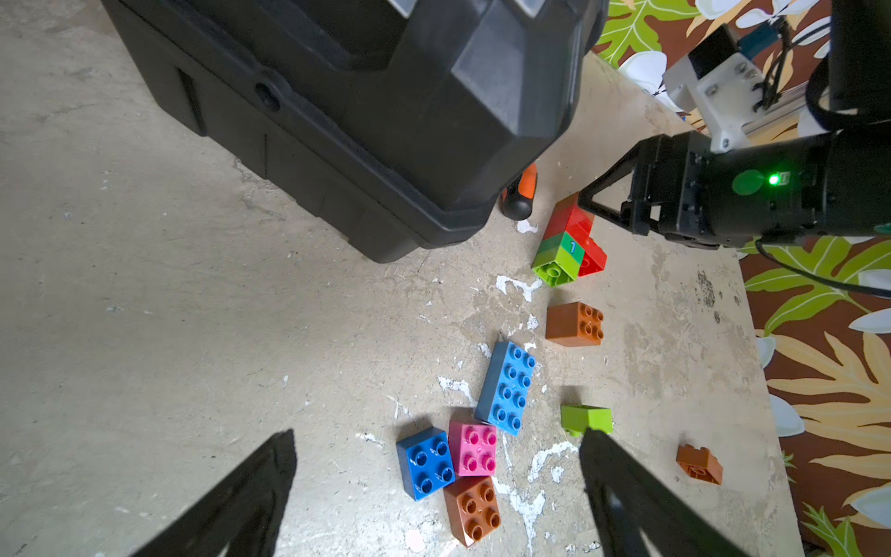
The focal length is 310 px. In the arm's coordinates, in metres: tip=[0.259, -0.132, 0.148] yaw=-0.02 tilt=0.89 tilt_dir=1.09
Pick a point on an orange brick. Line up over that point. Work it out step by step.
Orange brick: at (474, 511)
Going straight down, the gripper lands at: (343, 410)
Error right in the picture ≈ 0.089 m
Error up in the picture ≈ -0.062 m
Picture right, in the arm's axes = (cos(yaw), sin(yaw)) = (cos(-0.02), sin(-0.02)) = (1.000, -0.020)
Picture up, in the arm's axes = (-sin(yaw), cos(yaw)) = (0.020, 1.000)
Move = error right · picture right + error up · picture up = 0.089 · (1.000, -0.020) + (-0.062) · (0.020, 1.000) = (0.088, -0.064) m
Goal = tip + move = (0.259, -0.132) + (0.088, -0.064) = (0.347, -0.196) m
Length of the move = √(0.088² + (-0.064)²) = 0.109 m
Lined up already (within 0.02 m)? 0.109 ≥ 0.02, so no
